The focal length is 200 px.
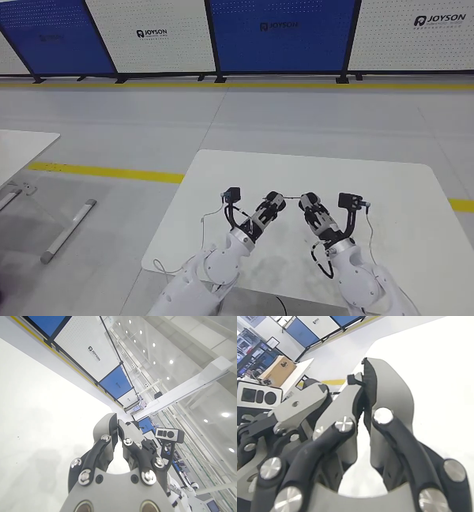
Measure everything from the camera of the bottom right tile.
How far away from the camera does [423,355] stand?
0.415 meters

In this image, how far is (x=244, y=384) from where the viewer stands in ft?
0.787

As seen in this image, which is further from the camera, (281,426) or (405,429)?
(281,426)

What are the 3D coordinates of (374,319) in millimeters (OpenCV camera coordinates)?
(338, -1569, 2813)

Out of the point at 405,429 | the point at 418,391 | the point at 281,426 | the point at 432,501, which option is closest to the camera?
the point at 432,501

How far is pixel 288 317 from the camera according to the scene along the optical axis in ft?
15.378

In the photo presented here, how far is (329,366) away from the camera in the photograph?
10.017 feet

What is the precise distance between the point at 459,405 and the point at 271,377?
1.618 meters

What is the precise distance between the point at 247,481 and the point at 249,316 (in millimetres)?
4972

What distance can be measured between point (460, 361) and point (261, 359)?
3.106 meters

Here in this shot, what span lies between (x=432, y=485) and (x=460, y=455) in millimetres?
214

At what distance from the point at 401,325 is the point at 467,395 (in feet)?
6.876

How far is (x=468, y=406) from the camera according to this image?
0.271 meters

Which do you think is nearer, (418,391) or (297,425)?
(297,425)

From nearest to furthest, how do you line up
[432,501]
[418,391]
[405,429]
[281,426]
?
[432,501]
[405,429]
[281,426]
[418,391]

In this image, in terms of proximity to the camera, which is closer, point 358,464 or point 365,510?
point 365,510

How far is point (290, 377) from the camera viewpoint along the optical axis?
1666 millimetres

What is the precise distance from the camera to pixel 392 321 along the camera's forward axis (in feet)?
7.529

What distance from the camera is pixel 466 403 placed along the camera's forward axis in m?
0.278

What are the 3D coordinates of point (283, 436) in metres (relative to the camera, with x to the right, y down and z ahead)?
(-0.061, 0.016, 0.174)

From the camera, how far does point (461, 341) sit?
346mm

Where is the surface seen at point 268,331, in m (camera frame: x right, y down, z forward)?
(-2.005, -1.977, 4.242)

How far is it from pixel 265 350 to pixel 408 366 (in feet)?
9.591
